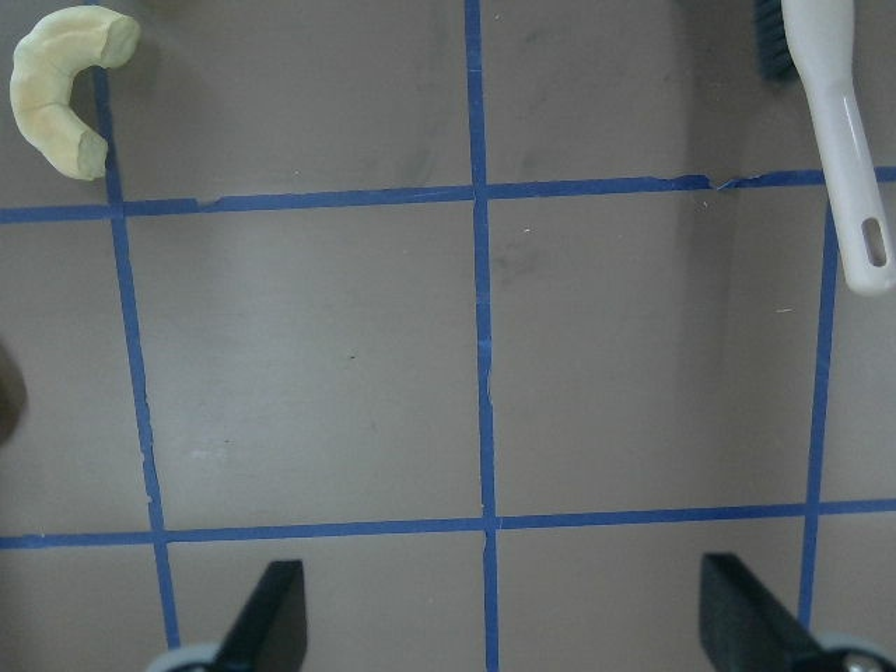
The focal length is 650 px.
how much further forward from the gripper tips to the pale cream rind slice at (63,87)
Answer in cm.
26.3 cm

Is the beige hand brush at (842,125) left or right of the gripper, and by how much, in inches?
8.2 in to the right

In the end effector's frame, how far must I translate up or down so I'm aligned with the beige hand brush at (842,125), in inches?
6.2 in up

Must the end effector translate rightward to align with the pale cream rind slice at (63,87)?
no

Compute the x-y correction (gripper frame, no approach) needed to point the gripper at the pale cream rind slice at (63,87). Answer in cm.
25.6 cm to the left / 19.1 cm up

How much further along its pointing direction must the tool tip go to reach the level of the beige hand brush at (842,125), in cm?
22.0 cm

